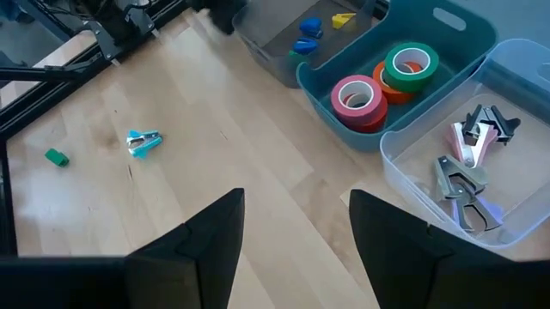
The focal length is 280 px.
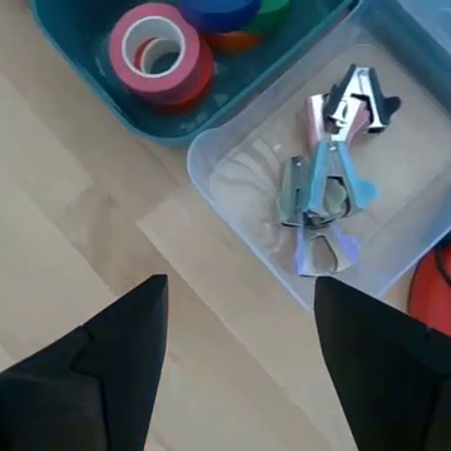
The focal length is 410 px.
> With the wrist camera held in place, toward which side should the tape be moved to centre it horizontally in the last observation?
right
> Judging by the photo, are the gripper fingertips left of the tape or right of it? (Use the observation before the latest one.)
left
